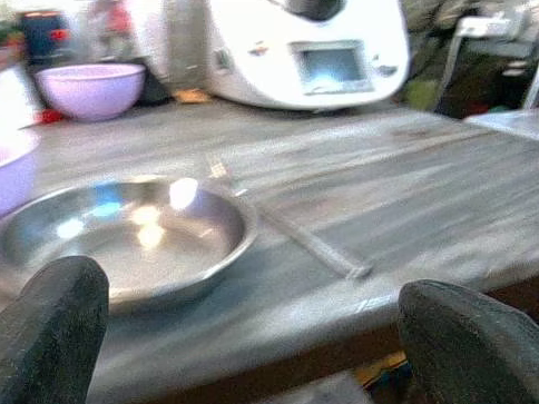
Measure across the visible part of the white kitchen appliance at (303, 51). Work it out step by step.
Physical size ≈ 30.5 cm
Opposite edges: (208, 51), (408, 51)
Size in pixels = 408 − 208 = 200 px
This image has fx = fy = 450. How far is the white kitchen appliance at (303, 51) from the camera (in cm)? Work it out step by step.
Distance from the camera = focal length × physical size / size in pixels = 450 × 30.5 / 200 = 68.6 cm
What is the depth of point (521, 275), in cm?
30.7
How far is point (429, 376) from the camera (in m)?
0.09
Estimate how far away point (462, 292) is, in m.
0.09
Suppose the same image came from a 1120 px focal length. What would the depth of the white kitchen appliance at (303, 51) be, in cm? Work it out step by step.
Distance from the camera = focal length × physical size / size in pixels = 1120 × 30.5 / 200 = 170.8 cm
